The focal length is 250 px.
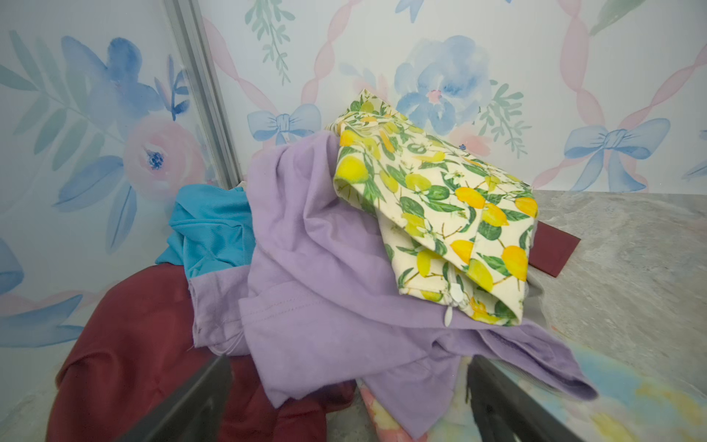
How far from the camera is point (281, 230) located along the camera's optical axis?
0.606 ft

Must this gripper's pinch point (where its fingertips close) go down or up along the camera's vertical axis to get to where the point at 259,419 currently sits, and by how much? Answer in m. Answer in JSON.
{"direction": "down", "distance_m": 0.066}

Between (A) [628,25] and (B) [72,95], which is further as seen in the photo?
(A) [628,25]

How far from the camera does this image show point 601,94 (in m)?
0.383

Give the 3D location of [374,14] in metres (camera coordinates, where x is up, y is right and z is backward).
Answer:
(0.295, 0.039, -0.368)

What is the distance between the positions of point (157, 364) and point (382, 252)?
6.87 inches

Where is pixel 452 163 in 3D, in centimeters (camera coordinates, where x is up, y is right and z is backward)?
(5.2, 9.2, -21.9)

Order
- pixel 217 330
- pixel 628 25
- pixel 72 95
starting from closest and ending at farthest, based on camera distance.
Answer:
pixel 217 330 < pixel 72 95 < pixel 628 25

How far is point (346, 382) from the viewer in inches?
6.93

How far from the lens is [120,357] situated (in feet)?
0.560

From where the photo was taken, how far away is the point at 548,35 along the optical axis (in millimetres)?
356

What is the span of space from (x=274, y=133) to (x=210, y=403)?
0.464m

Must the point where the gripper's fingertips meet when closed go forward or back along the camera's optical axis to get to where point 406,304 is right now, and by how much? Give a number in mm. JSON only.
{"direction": "forward", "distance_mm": 71}

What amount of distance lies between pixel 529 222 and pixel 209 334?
24.5 cm

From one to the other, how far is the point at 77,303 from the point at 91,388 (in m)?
0.180

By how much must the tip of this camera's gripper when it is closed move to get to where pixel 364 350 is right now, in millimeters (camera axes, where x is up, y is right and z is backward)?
(-27, 12, -71)

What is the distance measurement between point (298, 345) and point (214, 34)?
47.6cm

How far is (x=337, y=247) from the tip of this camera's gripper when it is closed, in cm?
8.3

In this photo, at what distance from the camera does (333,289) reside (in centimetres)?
16.7

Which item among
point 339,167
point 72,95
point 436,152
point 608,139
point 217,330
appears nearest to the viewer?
point 339,167

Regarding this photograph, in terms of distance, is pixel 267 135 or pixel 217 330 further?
pixel 267 135

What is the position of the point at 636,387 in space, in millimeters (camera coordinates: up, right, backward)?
(-95, 183, -156)

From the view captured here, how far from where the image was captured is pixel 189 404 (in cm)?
7.0

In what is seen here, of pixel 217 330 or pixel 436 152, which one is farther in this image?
pixel 436 152

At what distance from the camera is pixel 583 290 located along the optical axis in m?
0.258

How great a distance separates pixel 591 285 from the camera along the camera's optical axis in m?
0.263

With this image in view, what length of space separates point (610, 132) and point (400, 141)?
41.8 centimetres
